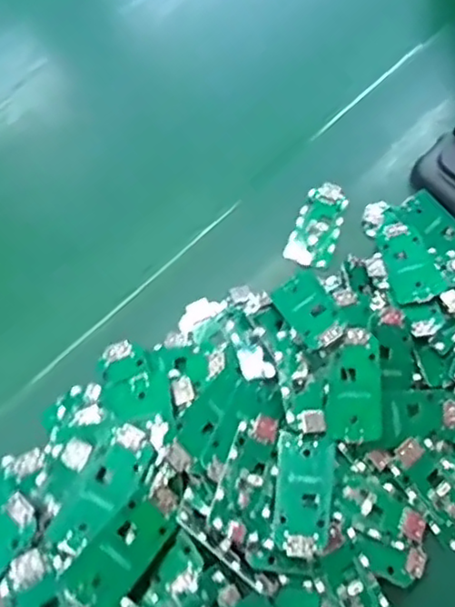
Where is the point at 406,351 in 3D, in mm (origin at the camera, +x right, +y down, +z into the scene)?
(113, 30, 390)

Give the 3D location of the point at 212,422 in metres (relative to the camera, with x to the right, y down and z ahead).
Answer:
(-0.006, 0.065, 0.372)

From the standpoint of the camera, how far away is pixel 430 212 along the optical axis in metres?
0.428

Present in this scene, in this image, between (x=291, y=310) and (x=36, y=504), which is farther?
(x=291, y=310)

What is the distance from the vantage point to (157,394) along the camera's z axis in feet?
1.255

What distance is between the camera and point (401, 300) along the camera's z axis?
396 millimetres

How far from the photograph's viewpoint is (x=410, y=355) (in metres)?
0.389

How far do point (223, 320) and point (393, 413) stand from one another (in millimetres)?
119

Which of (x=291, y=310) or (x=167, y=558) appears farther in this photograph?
(x=291, y=310)

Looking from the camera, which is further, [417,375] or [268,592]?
[417,375]

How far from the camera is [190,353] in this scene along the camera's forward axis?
40.1 centimetres

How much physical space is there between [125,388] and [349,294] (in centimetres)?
14.5

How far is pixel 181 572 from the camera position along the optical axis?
1.153 feet

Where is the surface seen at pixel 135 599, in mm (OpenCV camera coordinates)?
(-42, 145, 347)

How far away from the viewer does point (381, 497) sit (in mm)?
364

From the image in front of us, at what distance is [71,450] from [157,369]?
0.208 feet

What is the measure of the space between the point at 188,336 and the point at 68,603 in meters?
0.150

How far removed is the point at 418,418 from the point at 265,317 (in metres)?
0.111

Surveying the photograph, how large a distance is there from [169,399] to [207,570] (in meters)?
0.090

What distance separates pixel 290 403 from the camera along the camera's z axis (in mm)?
374

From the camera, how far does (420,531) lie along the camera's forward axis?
0.358 m
